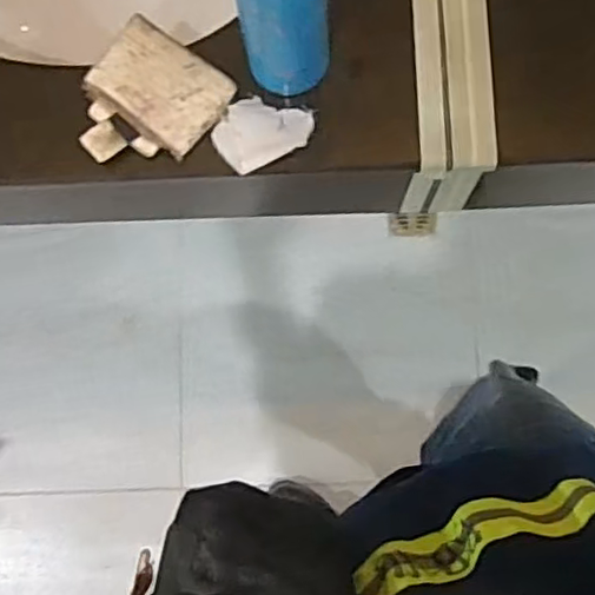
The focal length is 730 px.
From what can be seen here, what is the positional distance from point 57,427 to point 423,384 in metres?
0.774

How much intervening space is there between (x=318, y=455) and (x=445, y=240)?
52.1 centimetres

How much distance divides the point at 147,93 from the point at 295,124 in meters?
0.148

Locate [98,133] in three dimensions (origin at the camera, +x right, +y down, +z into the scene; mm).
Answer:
(-195, -160, 722)

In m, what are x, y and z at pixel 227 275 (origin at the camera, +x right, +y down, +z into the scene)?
(-0.150, -0.048, 1.587)

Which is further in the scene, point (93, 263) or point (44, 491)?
point (93, 263)

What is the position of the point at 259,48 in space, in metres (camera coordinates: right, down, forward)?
(-0.034, -0.224, 0.666)

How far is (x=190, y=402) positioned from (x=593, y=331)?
0.863 meters

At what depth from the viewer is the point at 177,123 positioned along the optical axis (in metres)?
0.717

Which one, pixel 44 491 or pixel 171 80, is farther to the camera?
pixel 44 491

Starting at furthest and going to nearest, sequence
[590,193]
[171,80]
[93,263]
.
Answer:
[93,263], [590,193], [171,80]

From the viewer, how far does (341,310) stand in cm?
155.4

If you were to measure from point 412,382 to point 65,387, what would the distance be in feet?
2.450

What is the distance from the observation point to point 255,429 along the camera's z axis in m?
1.521

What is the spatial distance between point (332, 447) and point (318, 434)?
3.9 cm

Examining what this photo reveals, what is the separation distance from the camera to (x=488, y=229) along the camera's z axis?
5.037ft

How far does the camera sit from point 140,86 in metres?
0.729

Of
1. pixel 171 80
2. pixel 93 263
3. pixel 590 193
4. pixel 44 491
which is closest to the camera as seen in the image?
pixel 171 80

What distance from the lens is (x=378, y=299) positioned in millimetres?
1547

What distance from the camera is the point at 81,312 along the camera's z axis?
1632mm

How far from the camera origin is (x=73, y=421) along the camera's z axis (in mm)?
1542

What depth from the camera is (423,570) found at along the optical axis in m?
0.346

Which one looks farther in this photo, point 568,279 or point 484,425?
point 568,279
